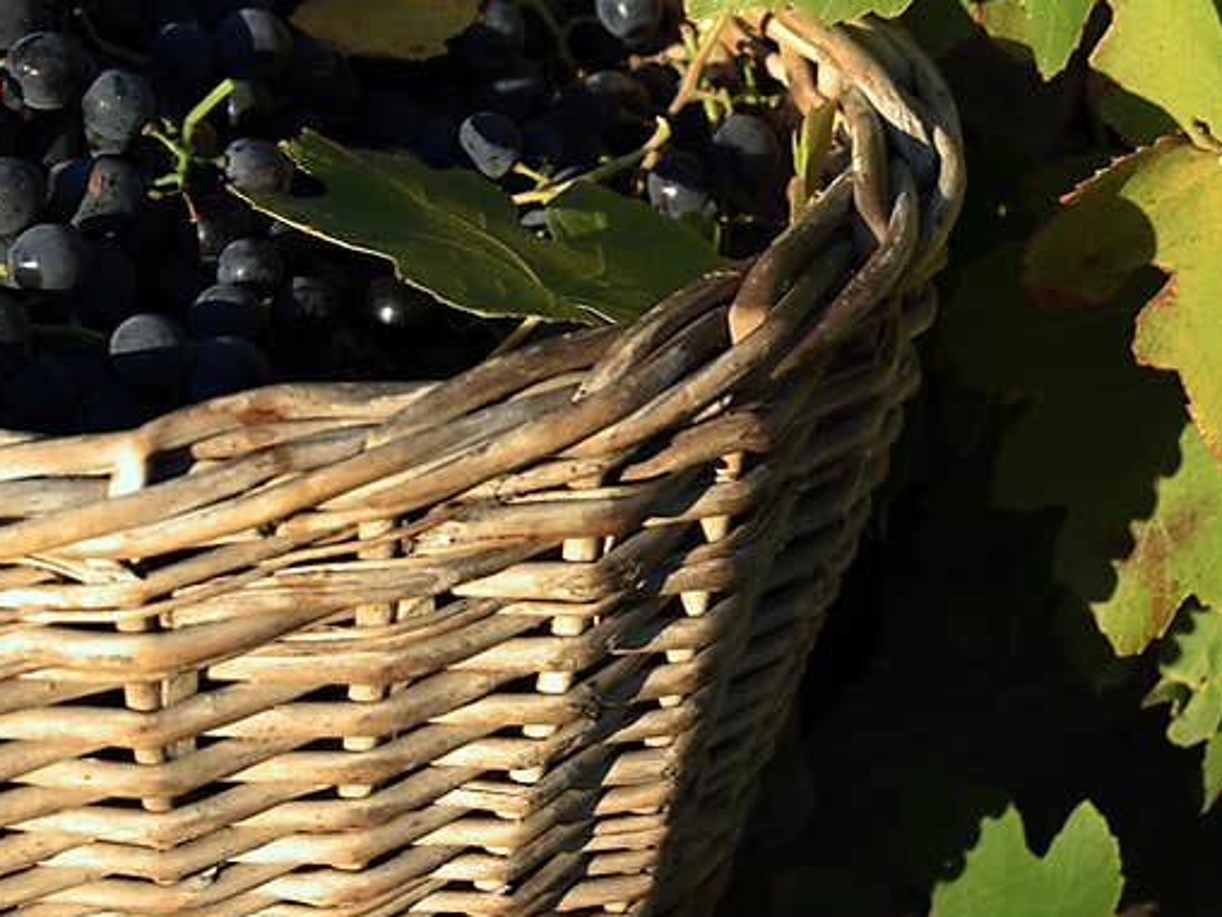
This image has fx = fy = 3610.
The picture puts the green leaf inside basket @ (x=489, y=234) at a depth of 30.7 inches.
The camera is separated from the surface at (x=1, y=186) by 32.4 inches.
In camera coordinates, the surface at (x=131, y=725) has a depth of 29.9 inches.
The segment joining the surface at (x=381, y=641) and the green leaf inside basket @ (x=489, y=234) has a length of 3.6 inches.
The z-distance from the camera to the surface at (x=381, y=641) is 30.0 inches.
